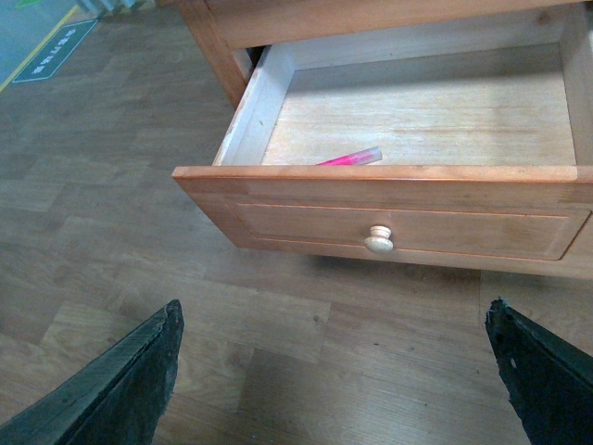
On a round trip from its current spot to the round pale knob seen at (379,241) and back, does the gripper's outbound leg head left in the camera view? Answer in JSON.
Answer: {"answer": "no"}
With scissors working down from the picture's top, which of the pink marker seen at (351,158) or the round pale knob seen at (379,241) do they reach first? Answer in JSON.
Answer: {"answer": "the pink marker"}
